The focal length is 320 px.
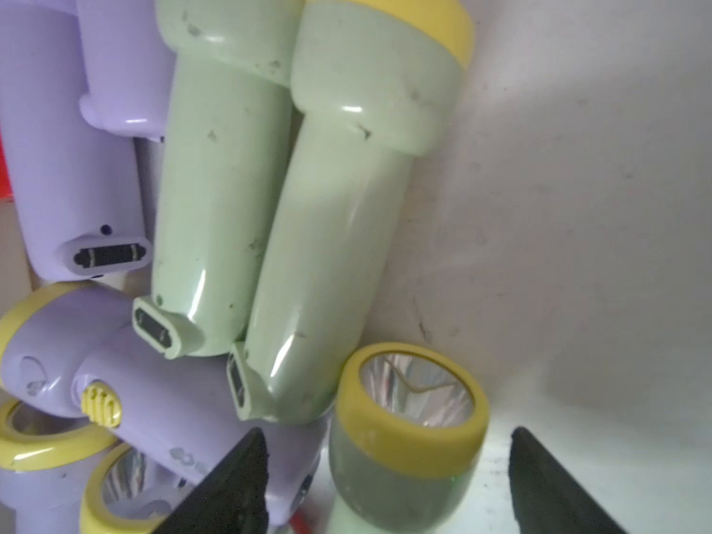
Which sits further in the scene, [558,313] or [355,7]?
[558,313]

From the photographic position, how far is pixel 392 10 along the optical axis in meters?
0.067

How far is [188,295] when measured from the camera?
0.106m

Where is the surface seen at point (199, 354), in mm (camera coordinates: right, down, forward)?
(-52, 27, 114)

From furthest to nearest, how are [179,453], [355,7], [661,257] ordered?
[179,453]
[661,257]
[355,7]

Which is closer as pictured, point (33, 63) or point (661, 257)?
point (661, 257)

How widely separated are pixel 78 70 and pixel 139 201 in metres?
0.044

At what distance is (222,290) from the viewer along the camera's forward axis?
10.7 cm

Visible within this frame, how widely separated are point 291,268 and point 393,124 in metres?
0.044

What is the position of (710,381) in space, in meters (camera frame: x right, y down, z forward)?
(0.110, 0.033, 0.088)

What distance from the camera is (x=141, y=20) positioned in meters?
0.104

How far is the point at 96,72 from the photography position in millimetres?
111

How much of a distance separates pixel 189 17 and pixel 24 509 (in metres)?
0.180

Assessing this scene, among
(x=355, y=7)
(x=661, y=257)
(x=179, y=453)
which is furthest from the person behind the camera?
(x=179, y=453)

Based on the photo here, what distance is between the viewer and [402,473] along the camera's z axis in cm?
7.8

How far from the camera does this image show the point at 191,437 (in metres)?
0.109

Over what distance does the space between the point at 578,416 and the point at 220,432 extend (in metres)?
0.120

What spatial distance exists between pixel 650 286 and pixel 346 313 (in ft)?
0.311

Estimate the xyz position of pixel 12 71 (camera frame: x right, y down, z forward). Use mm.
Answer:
(-113, -61, 118)

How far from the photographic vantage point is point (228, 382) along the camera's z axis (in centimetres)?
12.1

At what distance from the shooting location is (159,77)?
0.108 metres

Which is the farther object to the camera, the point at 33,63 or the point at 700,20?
the point at 33,63

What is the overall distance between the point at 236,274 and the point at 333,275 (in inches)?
1.45
